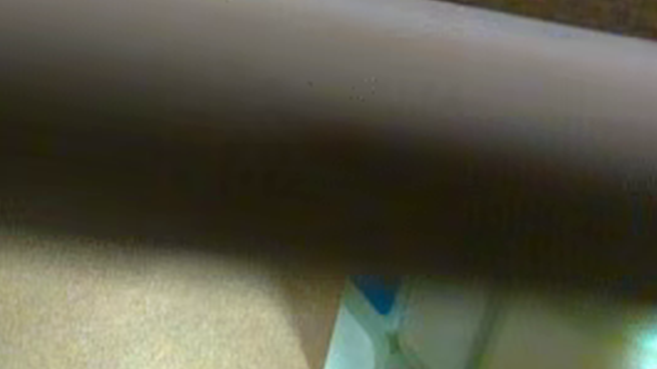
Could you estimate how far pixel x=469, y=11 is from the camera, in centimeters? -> 12.2 centimeters
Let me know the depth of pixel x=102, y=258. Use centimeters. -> 11.5 centimeters
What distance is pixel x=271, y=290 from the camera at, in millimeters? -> 125 millimeters
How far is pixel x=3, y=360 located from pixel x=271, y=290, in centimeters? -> 4.3 centimeters
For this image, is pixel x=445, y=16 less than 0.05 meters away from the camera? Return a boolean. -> false
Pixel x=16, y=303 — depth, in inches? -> 4.4 inches
